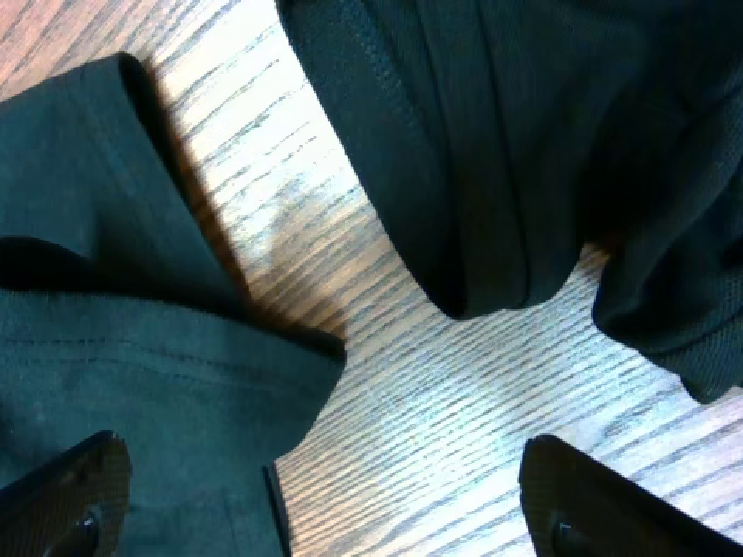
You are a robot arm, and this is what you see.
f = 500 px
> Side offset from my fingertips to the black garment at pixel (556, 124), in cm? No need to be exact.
right: 6 cm
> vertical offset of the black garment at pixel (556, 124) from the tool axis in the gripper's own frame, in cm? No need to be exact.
up: 5 cm
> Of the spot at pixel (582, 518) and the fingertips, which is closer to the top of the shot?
the fingertips
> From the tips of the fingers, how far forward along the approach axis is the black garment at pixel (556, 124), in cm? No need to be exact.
5 cm
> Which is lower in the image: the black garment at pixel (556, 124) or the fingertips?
the fingertips
